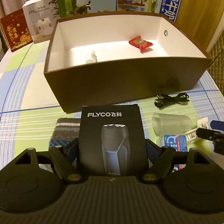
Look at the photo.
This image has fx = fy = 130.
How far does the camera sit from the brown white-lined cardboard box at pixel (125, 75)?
approximately 7.9 inches
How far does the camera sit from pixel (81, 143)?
approximately 4.7 inches
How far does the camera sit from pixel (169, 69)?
approximately 7.9 inches
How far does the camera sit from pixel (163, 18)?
approximately 12.4 inches
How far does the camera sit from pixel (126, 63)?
approximately 7.0 inches
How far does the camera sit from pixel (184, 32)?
approximately 10.5 inches
